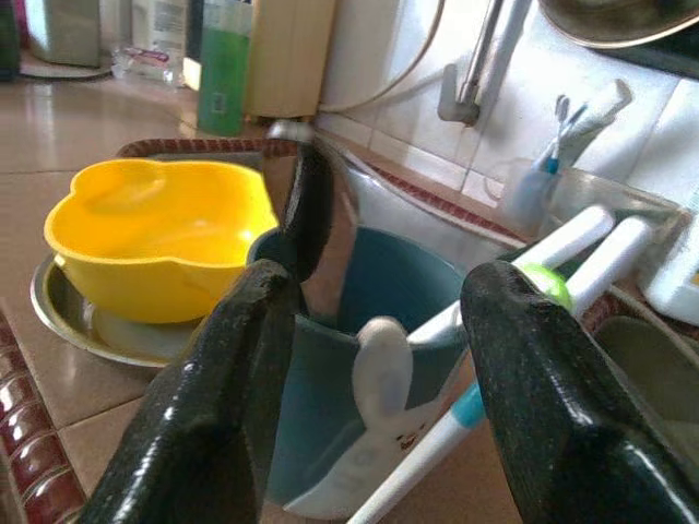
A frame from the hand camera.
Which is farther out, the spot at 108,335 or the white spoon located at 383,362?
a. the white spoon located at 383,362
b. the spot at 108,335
b
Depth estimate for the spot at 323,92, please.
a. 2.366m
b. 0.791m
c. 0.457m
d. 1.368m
b
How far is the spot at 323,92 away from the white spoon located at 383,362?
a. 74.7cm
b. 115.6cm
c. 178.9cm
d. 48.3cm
a
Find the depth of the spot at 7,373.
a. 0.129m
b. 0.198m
b
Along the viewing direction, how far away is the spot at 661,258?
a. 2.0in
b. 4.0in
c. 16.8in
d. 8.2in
c
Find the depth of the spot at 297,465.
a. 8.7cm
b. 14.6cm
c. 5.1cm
b
